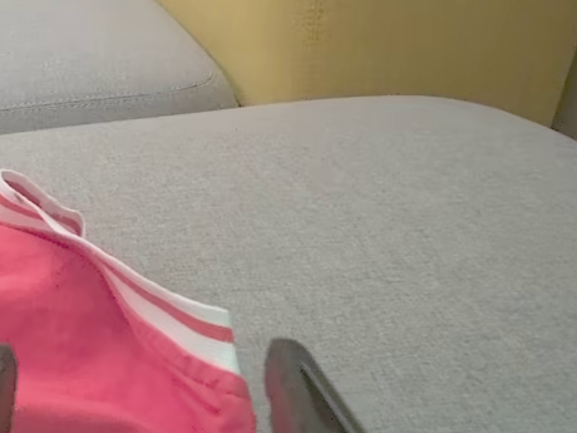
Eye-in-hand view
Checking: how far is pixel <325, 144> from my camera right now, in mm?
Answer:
412 mm or so.
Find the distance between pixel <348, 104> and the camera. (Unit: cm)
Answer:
52.0 cm or so.
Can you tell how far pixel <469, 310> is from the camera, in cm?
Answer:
It's roughly 26.6 cm from the lens.
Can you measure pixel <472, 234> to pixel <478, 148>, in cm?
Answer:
Roughly 11.8 cm.
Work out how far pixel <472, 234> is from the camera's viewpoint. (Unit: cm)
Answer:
The depth is 32.3 cm.
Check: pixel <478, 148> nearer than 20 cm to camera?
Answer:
no
